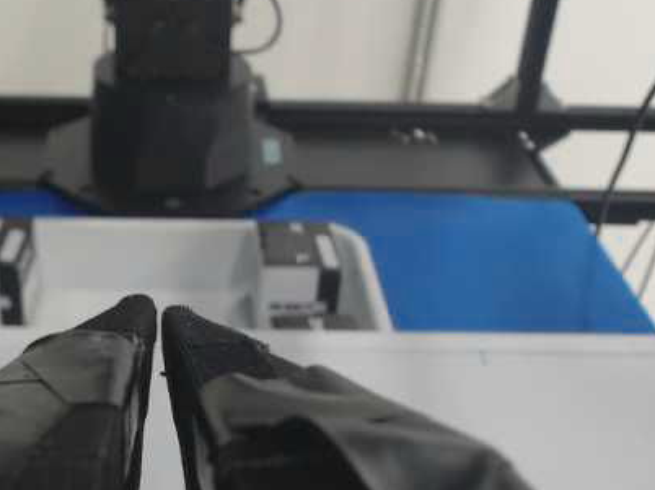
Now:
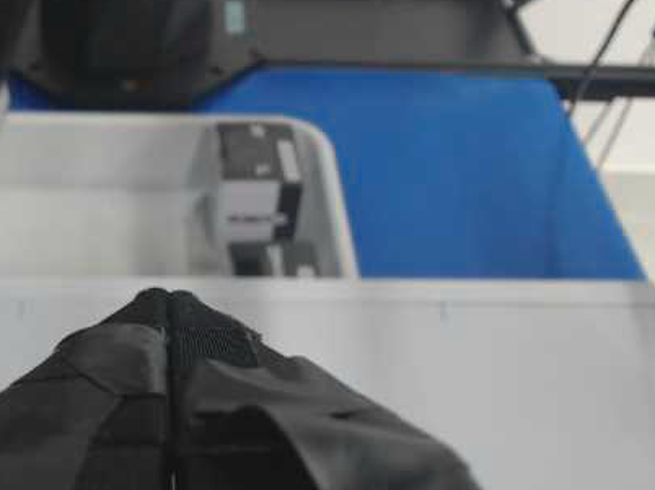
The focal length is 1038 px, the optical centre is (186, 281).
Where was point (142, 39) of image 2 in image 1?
[186, 162]
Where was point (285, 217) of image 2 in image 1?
[326, 304]
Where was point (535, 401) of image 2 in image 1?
[578, 432]
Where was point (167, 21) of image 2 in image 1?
[209, 146]
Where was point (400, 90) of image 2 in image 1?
[430, 210]
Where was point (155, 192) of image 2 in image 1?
[199, 292]
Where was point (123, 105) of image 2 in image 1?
[168, 219]
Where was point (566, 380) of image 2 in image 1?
[607, 414]
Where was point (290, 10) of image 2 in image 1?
[324, 151]
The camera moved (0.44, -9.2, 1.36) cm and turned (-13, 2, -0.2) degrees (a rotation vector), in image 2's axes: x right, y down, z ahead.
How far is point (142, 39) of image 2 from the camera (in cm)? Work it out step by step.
Same point in image 1: (186, 162)
Lens distortion: small
Corrected for the turn = (186, 162) rotated by (13, -2, 0.2) degrees = (149, -88)
Disparity in y = -88 - 39 = -127 px
Pixels from centre = -88 - 281 = -369 px
Depth = (focal length · move down - pixels from centre · move ahead) / disparity = (1038 · (-9.2) - (-369) · 1.36) / (-127) = (-9549.6 - (-501.84)) / (-127) = -9047.76 / (-127) = 71.2 cm
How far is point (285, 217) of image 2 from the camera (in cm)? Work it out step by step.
Same point in image 1: (326, 304)
Lens distortion: small
Corrected for the turn = (326, 304) rotated by (13, -2, 0.2) degrees = (292, 66)
Disparity in y = 66 - 217 = -151 px
Pixels from centre = 66 - 281 = -215 px
Depth = (focal length · move down - pixels from centre · move ahead) / disparity = (1038 · (-9.2) - (-215) · 1.36) / (-151) = (-9549.6 - (-292.4)) / (-151) = -9257.2 / (-151) = 61.3 cm
